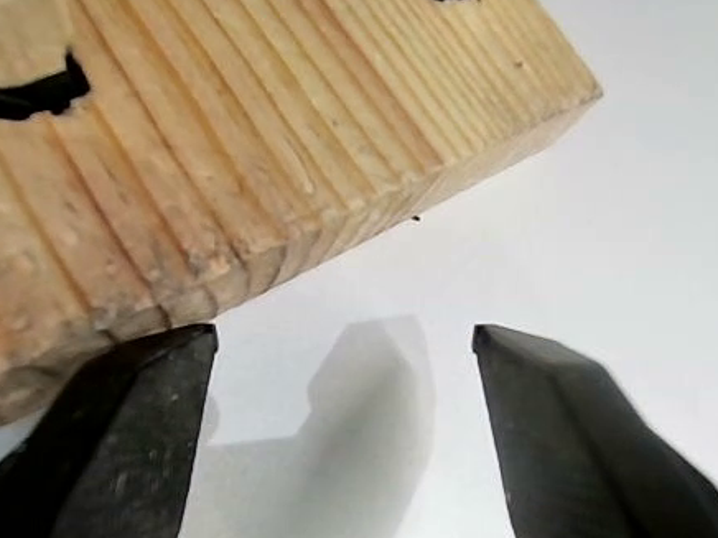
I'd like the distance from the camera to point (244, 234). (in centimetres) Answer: 9.0
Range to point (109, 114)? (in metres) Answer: 0.089
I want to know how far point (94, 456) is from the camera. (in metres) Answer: 0.057
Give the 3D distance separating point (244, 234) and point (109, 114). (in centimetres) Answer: 3.0
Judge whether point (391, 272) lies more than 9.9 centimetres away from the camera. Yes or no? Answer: yes
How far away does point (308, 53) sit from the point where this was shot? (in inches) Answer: 4.5
